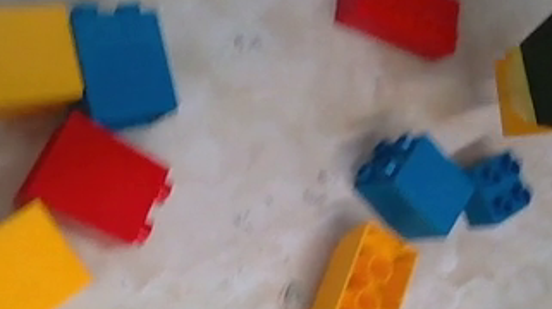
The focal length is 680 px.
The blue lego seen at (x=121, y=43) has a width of 3.0 cm.
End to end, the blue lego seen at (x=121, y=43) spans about 4.3 cm.
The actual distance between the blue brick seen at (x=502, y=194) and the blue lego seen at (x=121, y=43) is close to 20.4 cm.
